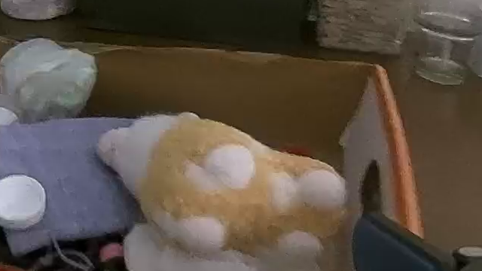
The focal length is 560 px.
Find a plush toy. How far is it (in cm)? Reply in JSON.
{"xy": [215, 190], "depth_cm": 23.8}
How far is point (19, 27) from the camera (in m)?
0.664
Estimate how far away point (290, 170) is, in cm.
26.1
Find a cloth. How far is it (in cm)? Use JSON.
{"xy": [89, 203], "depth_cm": 29.5}
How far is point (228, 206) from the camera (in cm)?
24.0
